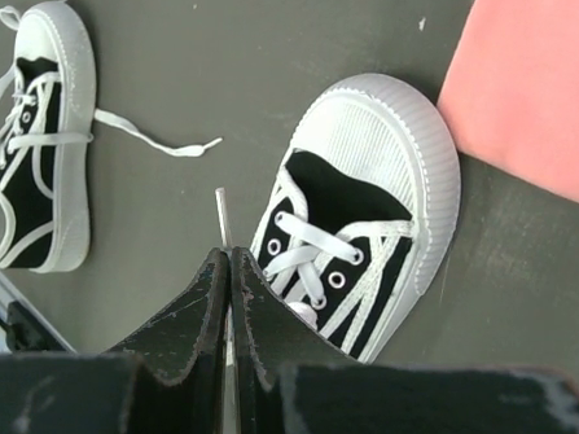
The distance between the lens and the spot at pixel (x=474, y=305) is 27.8 cm.
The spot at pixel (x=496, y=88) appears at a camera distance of 23.9 cm.
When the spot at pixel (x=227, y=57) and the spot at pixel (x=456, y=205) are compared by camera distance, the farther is the spot at pixel (x=227, y=57).
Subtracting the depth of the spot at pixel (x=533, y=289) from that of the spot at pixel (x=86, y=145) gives 18.6 cm.
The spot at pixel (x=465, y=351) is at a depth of 28.7 cm.
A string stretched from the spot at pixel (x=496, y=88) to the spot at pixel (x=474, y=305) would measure 11.2 cm.
